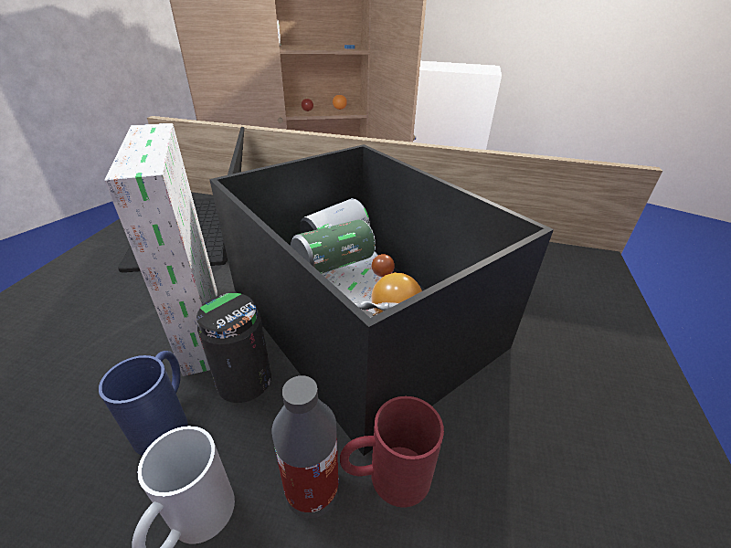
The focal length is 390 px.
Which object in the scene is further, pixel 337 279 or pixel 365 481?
pixel 337 279

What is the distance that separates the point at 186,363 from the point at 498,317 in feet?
1.45

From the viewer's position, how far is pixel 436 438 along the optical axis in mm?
413

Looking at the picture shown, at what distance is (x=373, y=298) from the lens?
53.3 cm

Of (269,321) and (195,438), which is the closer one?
(195,438)

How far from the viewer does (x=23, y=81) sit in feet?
6.35

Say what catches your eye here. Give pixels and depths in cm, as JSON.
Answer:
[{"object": "mug", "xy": [149, 406], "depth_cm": 42.2}, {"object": "box", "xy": [164, 235], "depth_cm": 43.4}, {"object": "bottle", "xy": [306, 448], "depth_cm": 34.0}, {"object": "ball", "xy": [383, 265], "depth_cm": 54.3}]

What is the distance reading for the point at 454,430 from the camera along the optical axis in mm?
504

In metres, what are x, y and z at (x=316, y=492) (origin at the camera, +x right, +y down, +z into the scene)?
(-0.049, 0.219, 0.385)

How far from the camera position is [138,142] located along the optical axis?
1.557 feet

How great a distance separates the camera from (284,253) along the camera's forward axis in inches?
17.56

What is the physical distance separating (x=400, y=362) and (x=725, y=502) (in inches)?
16.14

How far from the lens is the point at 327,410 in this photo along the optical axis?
362 mm

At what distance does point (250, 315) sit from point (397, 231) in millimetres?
365

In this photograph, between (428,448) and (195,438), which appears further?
(428,448)

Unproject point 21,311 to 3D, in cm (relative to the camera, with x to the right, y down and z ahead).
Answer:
(-59.3, 6.5, 66.4)

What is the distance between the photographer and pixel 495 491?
0.44 m

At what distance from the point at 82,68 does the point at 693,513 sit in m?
2.91
